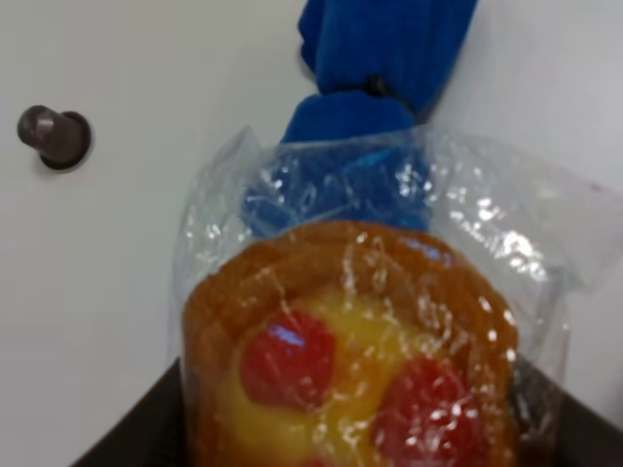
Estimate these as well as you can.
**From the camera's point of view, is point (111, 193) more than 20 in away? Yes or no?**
No

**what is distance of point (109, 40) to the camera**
Approximately 15.0 in

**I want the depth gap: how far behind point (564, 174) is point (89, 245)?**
Approximately 3.1 in

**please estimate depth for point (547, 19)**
Approximately 11.5 in

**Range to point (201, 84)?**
Approximately 13.8 in

